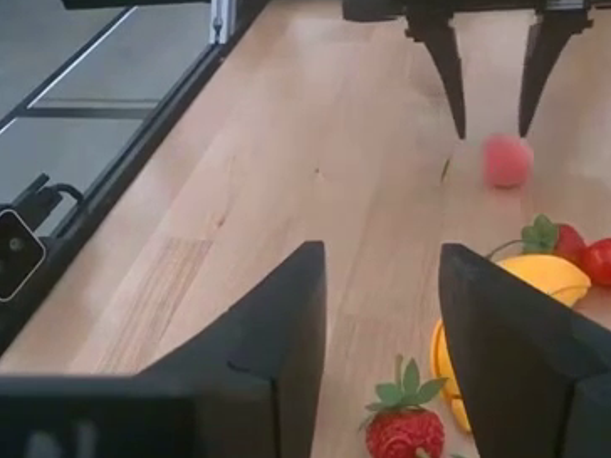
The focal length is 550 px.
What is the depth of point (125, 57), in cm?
257.6
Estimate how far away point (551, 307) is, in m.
0.08
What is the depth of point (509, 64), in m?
0.46
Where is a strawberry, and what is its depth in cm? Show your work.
Position in the image: (405, 428)
Edge pixels: (366, 424), (442, 426)
Apparent span = √((442 − 366)² + (426 − 424)²) = 76 px
Actual span ≈ 3.1 cm
Depth = focal length × actual span ÷ apparent span = 550 × 3.1 ÷ 76 = 22.4 cm
